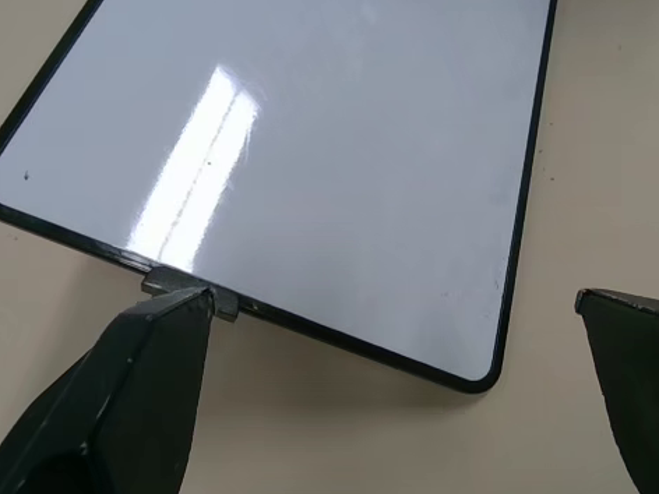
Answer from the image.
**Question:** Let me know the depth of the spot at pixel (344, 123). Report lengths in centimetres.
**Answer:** Its depth is about 18.4 cm.

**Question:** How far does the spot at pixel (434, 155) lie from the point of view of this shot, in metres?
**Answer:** The spot at pixel (434, 155) sits about 0.193 m away.

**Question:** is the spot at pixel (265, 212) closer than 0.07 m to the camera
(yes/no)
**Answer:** no

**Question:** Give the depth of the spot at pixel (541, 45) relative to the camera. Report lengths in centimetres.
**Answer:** The spot at pixel (541, 45) sits about 23.2 cm away.

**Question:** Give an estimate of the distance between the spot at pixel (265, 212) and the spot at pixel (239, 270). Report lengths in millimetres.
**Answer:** 20 mm or so.

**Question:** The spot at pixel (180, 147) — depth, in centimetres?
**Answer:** Depth: 15.9 cm.

